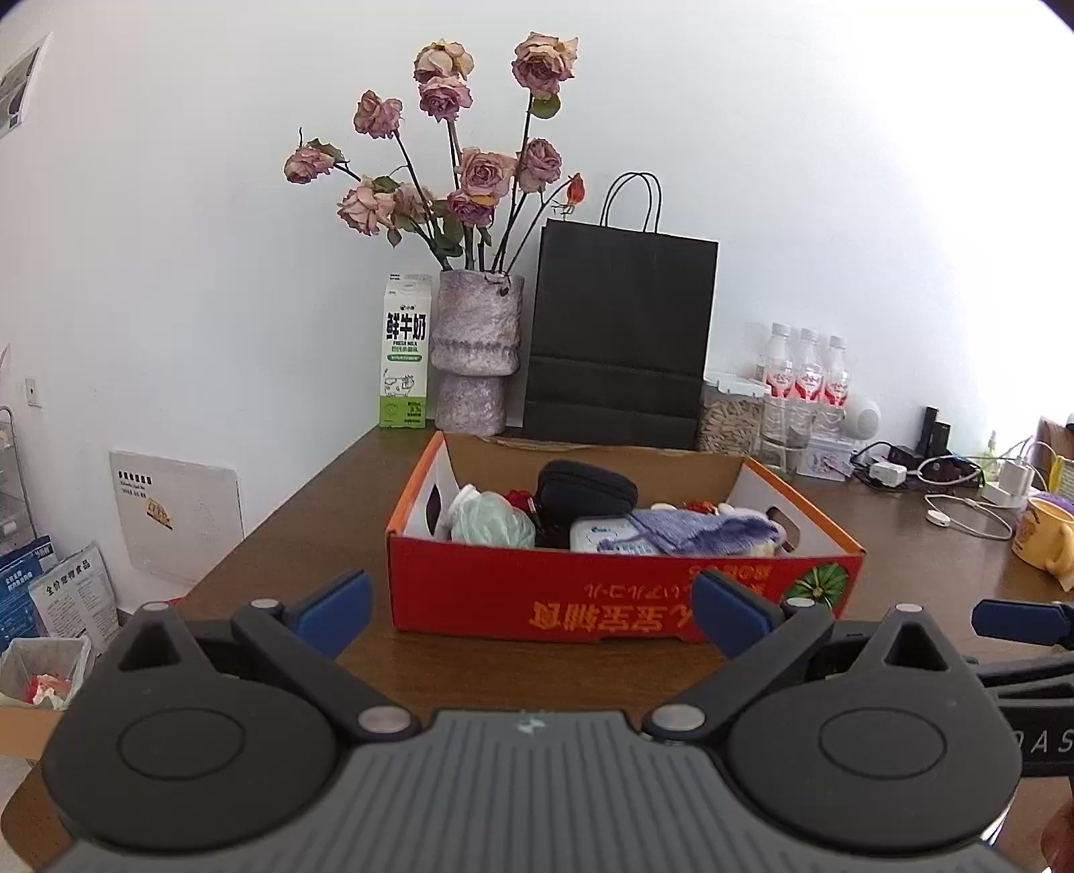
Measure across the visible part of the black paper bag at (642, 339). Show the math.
Actual span: about 25.1 cm
Endpoints: (532, 328), (706, 346)
Apparent span = sqrt((706 - 532)^2 + (346 - 328)^2) = 175 px
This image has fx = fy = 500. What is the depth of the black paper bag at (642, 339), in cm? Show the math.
Distance = focal length * actual span / apparent span = 500 * 25.1 / 175 = 71.7 cm
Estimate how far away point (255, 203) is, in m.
0.745
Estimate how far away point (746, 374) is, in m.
0.804
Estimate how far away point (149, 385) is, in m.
0.851
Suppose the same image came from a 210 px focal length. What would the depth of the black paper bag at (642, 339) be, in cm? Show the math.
Distance = focal length * actual span / apparent span = 210 * 25.1 / 175 = 30.1 cm
